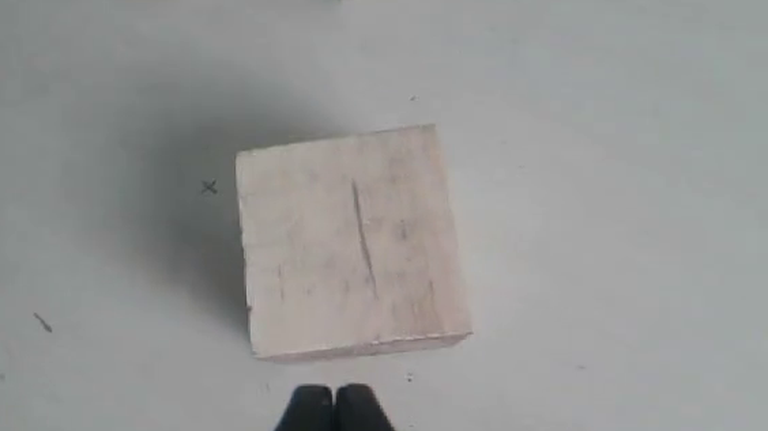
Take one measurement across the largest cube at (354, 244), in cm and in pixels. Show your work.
Real size ≈ 7.6 cm
Edge pixels: (244, 260), (455, 231)
Size in the image = √((455 − 244)² + (260 − 231)²) = 213 px
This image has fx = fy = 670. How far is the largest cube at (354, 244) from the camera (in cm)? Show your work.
Distance = focal length × real size ÷ size in the image = 670 × 7.6 ÷ 213 = 23.9 cm
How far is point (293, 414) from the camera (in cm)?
10.3
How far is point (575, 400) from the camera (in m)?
0.300
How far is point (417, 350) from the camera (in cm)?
30.1
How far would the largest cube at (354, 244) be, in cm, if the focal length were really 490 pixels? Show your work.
Distance = focal length × real size ÷ size in the image = 490 × 7.6 ÷ 213 = 17.5 cm
